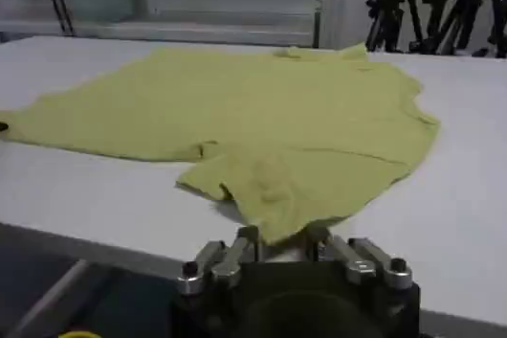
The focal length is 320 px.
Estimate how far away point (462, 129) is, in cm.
37.5
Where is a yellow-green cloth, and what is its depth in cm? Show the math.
Position in the image: (305, 129)
Opposite edges: (40, 145), (429, 145)
Span in pixels = 429 − 40 = 389 px
Actual span ≈ 42.9 cm
Depth = focal length × actual span / span in pixels = 320 × 42.9 / 389 = 35.3 cm
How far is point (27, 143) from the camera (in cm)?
35.8
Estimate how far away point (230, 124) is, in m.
0.383
